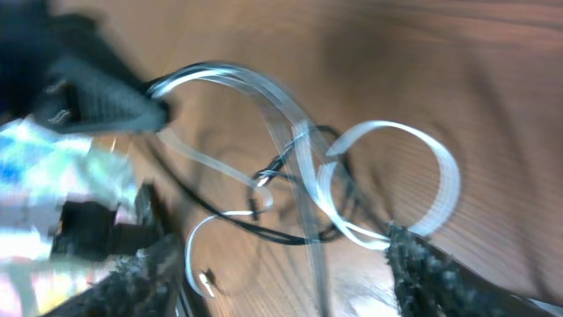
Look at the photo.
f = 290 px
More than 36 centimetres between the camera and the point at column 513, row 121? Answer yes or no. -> no
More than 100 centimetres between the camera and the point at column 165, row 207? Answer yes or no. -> no
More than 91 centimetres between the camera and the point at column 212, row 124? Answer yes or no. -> no
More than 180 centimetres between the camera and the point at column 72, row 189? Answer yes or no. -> no
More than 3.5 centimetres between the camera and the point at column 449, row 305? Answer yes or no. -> yes
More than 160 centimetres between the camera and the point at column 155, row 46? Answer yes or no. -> no
